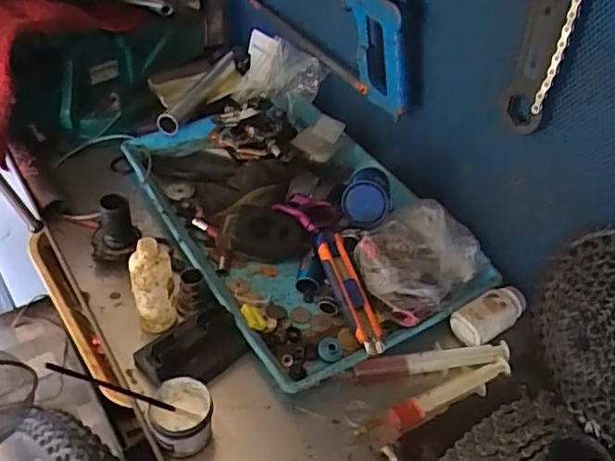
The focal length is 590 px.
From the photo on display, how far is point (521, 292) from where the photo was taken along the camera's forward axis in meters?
0.651

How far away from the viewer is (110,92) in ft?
2.716

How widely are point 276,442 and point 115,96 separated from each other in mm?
539

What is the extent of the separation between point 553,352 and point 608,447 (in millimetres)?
95

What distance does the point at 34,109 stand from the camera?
811 millimetres

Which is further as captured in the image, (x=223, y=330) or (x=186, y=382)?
(x=223, y=330)

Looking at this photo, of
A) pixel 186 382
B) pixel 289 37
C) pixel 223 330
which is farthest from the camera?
pixel 289 37

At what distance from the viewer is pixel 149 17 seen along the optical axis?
0.812m

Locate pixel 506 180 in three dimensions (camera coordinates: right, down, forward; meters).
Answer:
(0.212, -0.054, 0.628)

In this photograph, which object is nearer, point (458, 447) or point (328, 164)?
point (458, 447)

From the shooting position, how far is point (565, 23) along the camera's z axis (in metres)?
0.488

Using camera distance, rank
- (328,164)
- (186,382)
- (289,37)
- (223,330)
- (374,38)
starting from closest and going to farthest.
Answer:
(186,382) → (223,330) → (374,38) → (328,164) → (289,37)

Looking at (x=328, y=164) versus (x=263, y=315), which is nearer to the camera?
(x=263, y=315)

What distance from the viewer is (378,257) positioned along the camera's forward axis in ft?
2.077

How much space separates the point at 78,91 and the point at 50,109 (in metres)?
0.046

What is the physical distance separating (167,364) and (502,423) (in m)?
0.327

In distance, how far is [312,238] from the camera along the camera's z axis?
688mm

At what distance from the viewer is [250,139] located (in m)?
0.804

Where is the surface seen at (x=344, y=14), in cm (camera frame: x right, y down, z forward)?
(4.5, -26.8, 72.9)

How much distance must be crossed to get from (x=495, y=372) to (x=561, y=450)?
0.301 feet

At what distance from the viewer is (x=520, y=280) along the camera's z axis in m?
0.653

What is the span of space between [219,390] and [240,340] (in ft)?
0.173

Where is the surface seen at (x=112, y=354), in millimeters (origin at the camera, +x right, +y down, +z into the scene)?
(-206, 131, 621)
